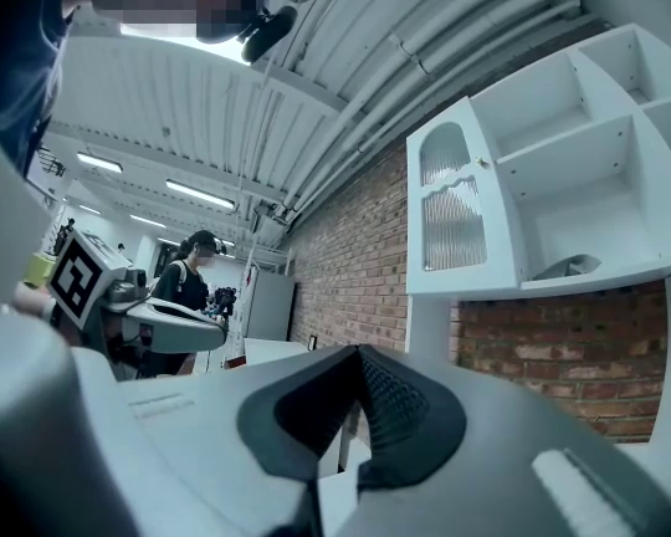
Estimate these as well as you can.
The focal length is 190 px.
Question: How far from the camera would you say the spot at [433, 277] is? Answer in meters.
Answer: 0.452 m

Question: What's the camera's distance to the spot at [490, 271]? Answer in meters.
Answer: 0.319 m

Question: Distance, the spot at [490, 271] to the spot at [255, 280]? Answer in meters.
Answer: 2.391 m

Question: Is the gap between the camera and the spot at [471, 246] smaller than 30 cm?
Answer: nope

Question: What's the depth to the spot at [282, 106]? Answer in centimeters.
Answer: 145.8 cm

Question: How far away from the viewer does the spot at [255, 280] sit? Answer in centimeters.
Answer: 230.4 cm

